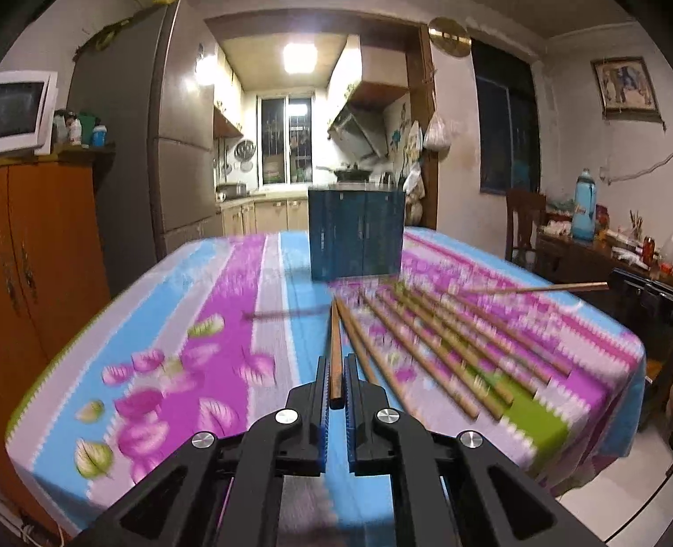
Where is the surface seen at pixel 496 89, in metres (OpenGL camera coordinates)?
(1.228, 1.453, -1.482)

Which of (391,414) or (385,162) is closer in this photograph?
(391,414)

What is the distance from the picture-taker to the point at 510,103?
1543 mm

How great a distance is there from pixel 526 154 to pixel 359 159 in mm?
1741

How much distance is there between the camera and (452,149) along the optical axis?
150.1 centimetres

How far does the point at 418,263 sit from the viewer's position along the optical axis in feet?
1.64

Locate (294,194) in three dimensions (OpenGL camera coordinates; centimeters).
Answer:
(-51.5, 97.3, -321.2)

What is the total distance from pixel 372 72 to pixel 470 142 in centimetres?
83.2

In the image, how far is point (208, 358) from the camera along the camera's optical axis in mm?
221

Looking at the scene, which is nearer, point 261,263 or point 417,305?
point 417,305

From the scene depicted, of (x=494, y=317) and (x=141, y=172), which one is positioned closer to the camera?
(x=494, y=317)

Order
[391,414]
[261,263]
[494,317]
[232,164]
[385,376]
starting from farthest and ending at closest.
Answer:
[232,164] → [261,263] → [494,317] → [385,376] → [391,414]

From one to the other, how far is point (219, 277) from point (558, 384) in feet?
1.58

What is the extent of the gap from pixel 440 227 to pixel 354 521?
1.73 m

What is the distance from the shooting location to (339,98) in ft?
7.45

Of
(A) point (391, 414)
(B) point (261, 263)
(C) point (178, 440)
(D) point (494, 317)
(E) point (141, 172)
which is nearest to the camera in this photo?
(A) point (391, 414)

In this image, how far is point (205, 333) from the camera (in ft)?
0.86

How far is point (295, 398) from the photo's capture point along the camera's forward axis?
90mm

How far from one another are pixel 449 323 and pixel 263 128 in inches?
148.84

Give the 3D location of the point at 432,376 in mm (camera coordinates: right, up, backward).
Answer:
(77, -82, -198)

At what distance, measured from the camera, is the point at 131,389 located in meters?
0.17

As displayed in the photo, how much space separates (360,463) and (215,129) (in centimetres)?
324.1

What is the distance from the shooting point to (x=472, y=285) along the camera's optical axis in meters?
0.39
